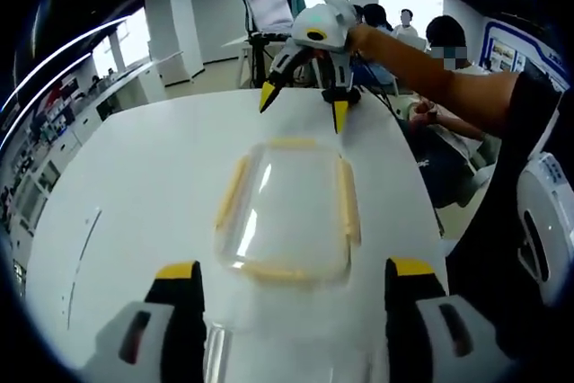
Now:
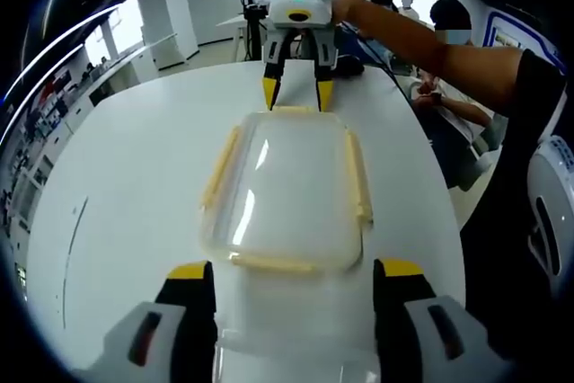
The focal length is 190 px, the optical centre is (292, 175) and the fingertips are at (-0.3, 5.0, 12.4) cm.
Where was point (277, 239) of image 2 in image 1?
[276, 252]
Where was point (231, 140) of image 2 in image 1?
[240, 169]
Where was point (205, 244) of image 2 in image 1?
[218, 257]
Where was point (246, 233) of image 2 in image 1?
[250, 246]
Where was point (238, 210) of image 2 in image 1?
[244, 228]
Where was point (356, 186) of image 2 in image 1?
[345, 209]
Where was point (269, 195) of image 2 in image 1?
[271, 215]
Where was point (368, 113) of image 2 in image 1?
[363, 141]
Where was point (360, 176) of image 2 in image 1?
[350, 200]
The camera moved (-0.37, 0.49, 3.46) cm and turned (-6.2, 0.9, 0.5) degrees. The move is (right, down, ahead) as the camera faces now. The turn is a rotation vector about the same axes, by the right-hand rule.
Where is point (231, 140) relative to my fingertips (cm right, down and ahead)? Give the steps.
Match in image 1: (240, 169)
Lens distortion: small
With the camera's turn undone = (240, 169) rotated by (6.2, -0.9, -0.5) degrees = (236, 149)
Shift in y = 149 - 140 = 9 px, too small to triangulate
Depth by eye: about 21.9 cm
Right of the camera: about -7.4 cm
Down from the camera: about -4.2 cm
Offset = (right, down, depth) - fingertips = (-7.4, -4.2, 21.9) - (-0.3, 5.0, 12.4) = (-7.1, -9.2, 9.5) cm
Between the fingers? no
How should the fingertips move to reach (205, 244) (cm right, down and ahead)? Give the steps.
Match in image 1: (218, 257)
Lens distortion: too large to triangulate
Depth by eye: about 15.6 cm
Right of the camera: about -8.2 cm
Down from the camera: about 6.5 cm
Offset = (right, down, depth) - fingertips = (-8.2, 6.5, 15.6) - (-0.3, 5.0, 12.4) = (-7.9, 1.5, 3.2) cm
Between the fingers? no
